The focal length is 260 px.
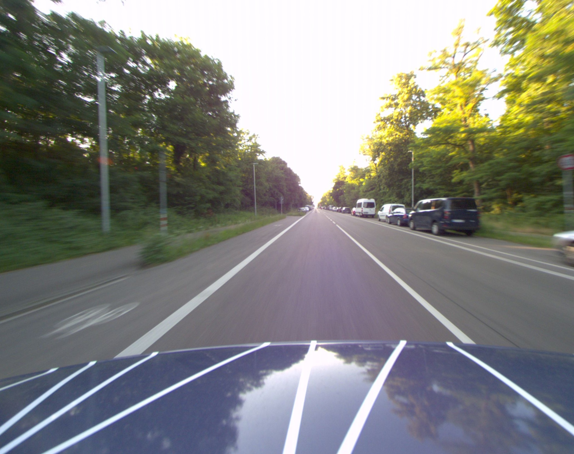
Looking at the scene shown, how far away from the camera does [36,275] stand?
7.96 m

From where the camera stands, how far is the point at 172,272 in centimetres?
787

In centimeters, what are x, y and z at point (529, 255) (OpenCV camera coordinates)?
(808, 96, 804)

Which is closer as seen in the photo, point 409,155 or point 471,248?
point 471,248

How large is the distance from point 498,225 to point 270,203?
5139 centimetres

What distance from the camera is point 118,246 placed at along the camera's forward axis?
12063 millimetres

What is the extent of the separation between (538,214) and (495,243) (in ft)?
26.1

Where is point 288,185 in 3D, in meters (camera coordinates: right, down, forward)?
(0.79, -10.99, 67.86)

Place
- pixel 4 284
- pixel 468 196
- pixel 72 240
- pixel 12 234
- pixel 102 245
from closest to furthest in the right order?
pixel 4 284 → pixel 12 234 → pixel 72 240 → pixel 102 245 → pixel 468 196

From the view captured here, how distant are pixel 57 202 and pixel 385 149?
33.6 m

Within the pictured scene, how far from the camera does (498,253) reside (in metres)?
8.58

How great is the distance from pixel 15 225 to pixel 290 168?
6150 centimetres

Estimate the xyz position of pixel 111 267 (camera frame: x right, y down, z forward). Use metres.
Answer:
(-5.29, 1.20, 8.81)

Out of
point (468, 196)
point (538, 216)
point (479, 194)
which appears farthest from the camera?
point (468, 196)

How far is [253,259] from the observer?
29.1ft

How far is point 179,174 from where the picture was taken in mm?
23891

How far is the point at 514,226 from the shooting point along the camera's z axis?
15.7 m

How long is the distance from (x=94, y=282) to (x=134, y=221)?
8.71 meters

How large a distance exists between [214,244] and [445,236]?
11.9 meters

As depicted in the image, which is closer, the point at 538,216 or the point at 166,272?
the point at 166,272

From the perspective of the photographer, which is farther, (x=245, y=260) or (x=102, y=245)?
(x=102, y=245)

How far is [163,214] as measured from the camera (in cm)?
1777

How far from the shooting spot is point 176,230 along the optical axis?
17218 millimetres
